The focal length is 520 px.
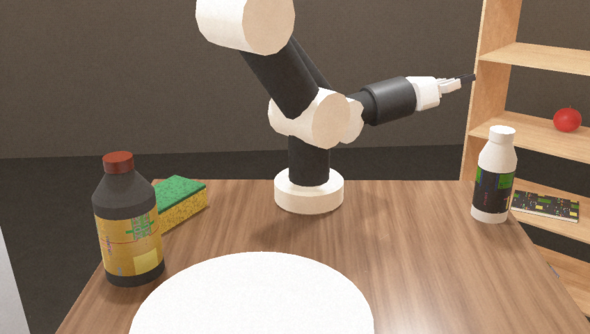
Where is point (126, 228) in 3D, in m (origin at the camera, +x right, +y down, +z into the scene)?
(-0.174, 0.064, 0.538)

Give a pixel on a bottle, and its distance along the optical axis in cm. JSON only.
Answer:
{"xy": [127, 223], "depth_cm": 53.7}

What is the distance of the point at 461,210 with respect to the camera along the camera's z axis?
71.8cm

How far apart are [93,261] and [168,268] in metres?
1.611

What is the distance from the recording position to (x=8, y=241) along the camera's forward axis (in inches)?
86.34

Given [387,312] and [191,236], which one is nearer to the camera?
[387,312]

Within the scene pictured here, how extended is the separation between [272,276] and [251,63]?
0.242m

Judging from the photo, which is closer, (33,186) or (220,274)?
(220,274)

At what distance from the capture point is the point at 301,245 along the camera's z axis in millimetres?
640

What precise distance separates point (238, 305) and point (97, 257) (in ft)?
5.653

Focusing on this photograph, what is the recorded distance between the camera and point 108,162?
52.6 centimetres

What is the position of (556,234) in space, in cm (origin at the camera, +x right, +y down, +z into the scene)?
(110.8, 28.7, 220.1)

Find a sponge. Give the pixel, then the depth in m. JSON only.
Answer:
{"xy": [178, 200], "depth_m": 0.678}

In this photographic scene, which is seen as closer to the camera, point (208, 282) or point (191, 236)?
point (208, 282)

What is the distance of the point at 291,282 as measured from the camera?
0.561 meters

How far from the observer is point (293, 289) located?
1.816ft

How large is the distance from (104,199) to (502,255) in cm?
45.6

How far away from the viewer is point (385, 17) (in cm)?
280.7

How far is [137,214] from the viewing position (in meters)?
0.538
